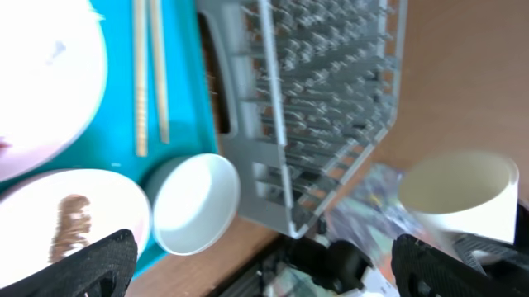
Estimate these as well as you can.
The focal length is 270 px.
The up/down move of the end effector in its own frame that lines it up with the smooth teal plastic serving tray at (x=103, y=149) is 41 mm down.
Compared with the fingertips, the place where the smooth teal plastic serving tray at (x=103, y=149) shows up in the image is higher.
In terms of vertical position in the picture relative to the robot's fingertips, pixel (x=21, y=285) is further down.
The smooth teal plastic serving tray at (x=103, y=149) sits 225 mm from the gripper's fingertips.
